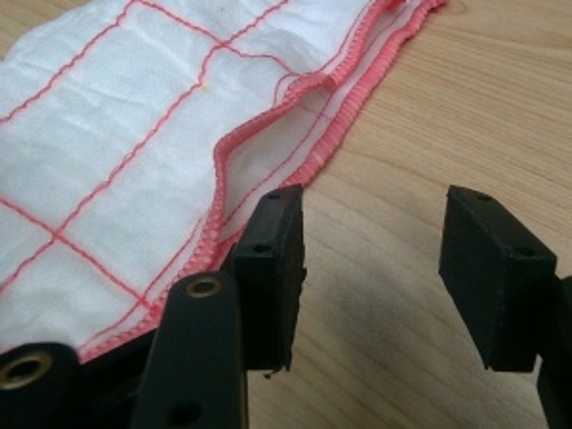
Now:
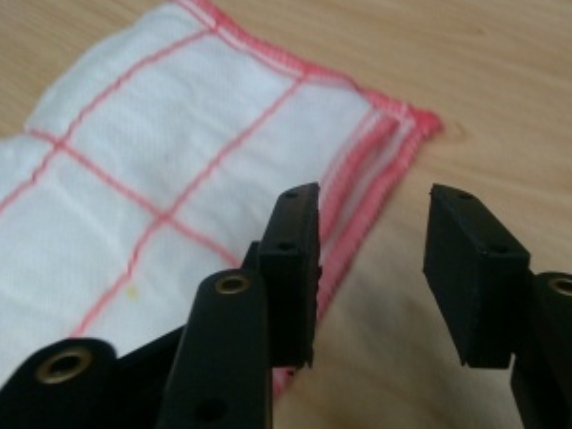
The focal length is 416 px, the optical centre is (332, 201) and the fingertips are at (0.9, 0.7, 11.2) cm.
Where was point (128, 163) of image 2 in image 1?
[193, 6]
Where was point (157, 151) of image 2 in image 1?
[214, 3]
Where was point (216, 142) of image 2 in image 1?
[260, 5]
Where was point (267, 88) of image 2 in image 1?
out of view
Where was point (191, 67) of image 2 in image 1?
out of view
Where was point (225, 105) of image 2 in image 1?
out of view
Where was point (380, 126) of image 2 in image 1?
out of view
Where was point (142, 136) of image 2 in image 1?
out of view
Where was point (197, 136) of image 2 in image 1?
out of view
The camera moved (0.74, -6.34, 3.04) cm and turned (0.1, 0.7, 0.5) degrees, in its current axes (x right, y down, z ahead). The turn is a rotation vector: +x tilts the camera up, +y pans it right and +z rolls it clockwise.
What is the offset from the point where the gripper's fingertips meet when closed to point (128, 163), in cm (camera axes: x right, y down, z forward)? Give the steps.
Same point in image 1: (193, 6)
Lens distortion: small
Corrected for the turn = (193, 6) rotated by (-0.1, -0.7, -0.5) degrees = (186, 7)
Shift in y = 7 - 163 = -156 px
Pixels from centre = 7 - 201 = -194 px
Depth = (focal length × move down - pixels from centre × move ahead) / shift = (416 × (-6.34) - (-194) × 3.04) / (-156) = (-2637.44 - (-589.76)) / (-156) = -2047.68 / (-156) = 13.1 cm
Right of the camera = (x - centre x) × depth / focal length = (128 - 332) × 13.1 / 416 = -6.4 cm
Down from the camera = (y - centre y) × depth / focal length = (163 - 201) × 13.1 / 416 = -1.2 cm
From the fingertips = (right, down, depth) - fingertips = (-6.4, -1.2, 13.1) - (0.9, 0.7, 11.2) = (-7.3, -1.9, 1.9) cm
Is that point where the fingertips would close? no
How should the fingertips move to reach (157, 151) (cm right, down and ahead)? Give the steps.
Same point in image 1: (214, 3)
Lens distortion: small
Corrected for the turn = (214, 3) rotated by (-0.1, -0.7, -0.5) degrees = (207, 4)
Shift in y = 4 - 151 = -147 px
Pixels from centre = 4 - 201 = -197 px
Depth = (focal length × move down - pixels from centre × move ahead) / shift = (416 × (-6.34) - (-197) × 3.04) / (-147) = (-2637.44 - (-598.88)) / (-147) = -2038.56 / (-147) = 13.9 cm
Right of the camera = (x - centre x) × depth / focal length = (157 - 332) × 13.9 / 416 = -5.8 cm
Down from the camera = (y - centre y) × depth / focal length = (151 - 201) × 13.9 / 416 = -1.7 cm
From the fingertips = (right, down, depth) - fingertips = (-5.8, -1.7, 13.9) - (0.9, 0.7, 11.2) = (-6.7, -2.4, 2.7) cm
Is that point where the fingertips would close? no
